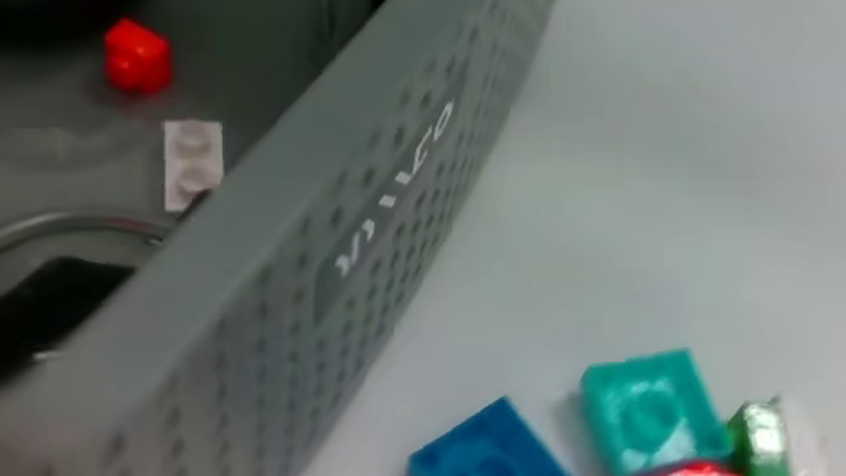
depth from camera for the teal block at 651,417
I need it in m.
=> 0.295 m
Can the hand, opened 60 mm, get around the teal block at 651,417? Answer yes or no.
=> yes
